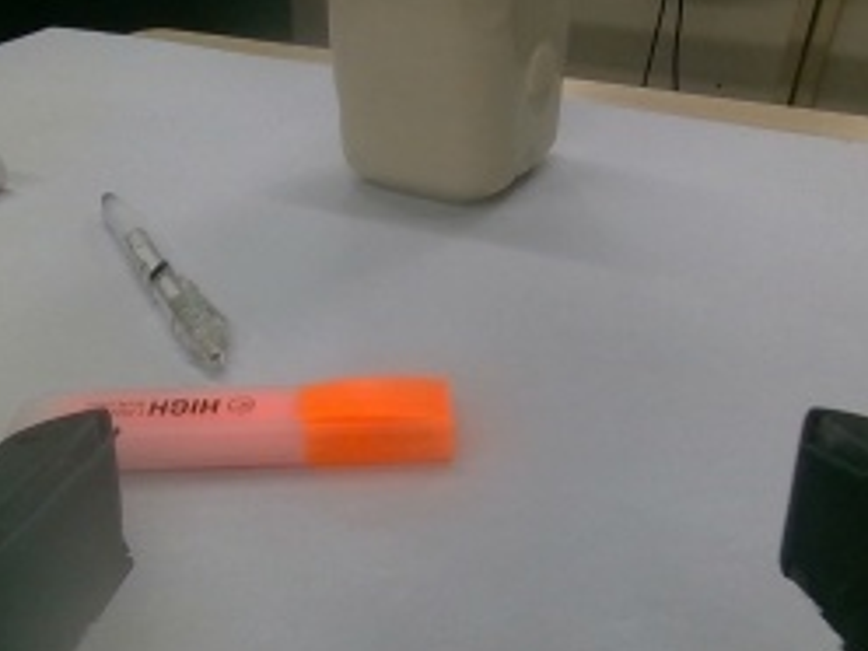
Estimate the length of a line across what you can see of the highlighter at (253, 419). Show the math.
Physical size ~ 2.1 cm
Edge pixels: (252, 388), (256, 465)
Apparent size = sqrt((256 - 252)**2 + (465 - 388)**2) = 77 px
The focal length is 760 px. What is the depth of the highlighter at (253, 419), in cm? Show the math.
Depth = focal length * physical size / apparent size = 760 * 2.1 / 77 = 20.7 cm
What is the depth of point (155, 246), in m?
0.308
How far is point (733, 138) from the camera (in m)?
0.364
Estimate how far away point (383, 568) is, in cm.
17.6
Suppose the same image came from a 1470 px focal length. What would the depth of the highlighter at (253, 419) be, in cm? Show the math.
Depth = focal length * physical size / apparent size = 1470 * 2.1 / 77 = 40.1 cm
